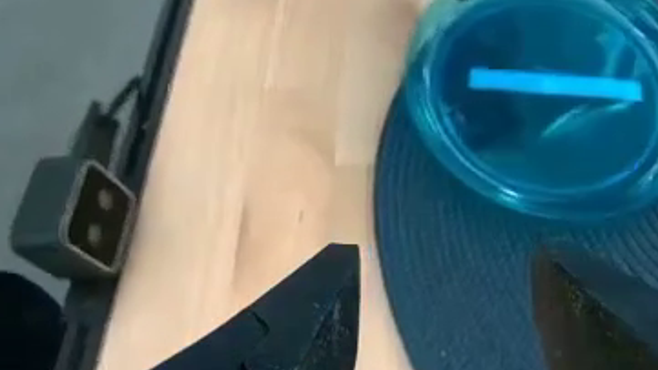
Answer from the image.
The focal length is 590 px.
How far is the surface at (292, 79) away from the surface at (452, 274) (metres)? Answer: approximately 0.152 metres
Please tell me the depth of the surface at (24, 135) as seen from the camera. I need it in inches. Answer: approximately 57.9 inches
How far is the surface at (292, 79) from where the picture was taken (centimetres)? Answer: approximately 35.2 centimetres
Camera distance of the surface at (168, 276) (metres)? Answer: approximately 0.303 metres
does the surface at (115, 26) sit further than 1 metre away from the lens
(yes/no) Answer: yes
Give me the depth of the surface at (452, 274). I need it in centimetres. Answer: approximately 27.6 centimetres
